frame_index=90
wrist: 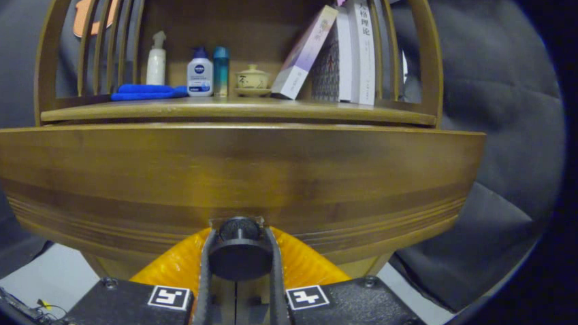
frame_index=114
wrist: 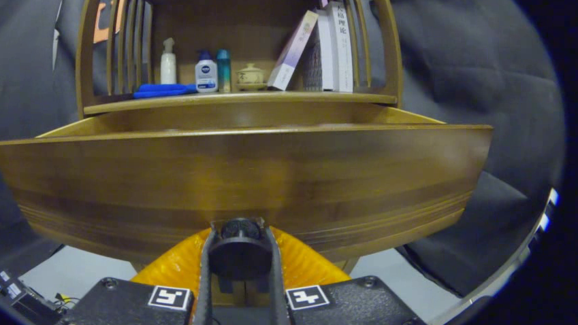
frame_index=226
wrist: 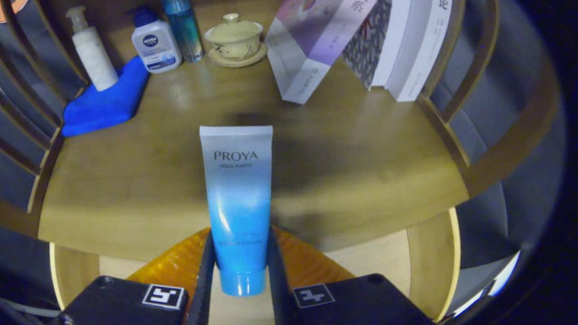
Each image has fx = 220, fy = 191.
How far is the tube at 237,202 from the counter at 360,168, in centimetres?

about 13.9 cm

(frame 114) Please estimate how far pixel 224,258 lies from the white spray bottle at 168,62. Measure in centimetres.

about 62.2 cm

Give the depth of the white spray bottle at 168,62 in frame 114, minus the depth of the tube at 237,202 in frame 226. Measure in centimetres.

37.3 cm

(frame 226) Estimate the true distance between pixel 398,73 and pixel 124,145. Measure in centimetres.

about 36.4 cm

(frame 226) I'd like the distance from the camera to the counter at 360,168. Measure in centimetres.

about 21.1 cm

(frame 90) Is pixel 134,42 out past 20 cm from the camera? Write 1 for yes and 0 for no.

1

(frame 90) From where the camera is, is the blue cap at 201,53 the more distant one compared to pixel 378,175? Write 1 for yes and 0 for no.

1

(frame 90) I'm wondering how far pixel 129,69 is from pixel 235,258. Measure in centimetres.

about 55.2 cm

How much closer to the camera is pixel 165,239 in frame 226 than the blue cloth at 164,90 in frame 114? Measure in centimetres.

26.9 cm

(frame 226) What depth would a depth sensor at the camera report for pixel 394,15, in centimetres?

about 16.4 cm

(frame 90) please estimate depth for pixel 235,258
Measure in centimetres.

about 9.6 cm

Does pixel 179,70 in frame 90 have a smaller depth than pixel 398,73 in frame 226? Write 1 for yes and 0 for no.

0

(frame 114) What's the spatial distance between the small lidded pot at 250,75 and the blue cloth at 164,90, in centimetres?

about 22.8 cm

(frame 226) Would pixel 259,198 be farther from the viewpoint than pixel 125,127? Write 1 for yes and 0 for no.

0

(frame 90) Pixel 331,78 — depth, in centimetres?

about 43.7 cm

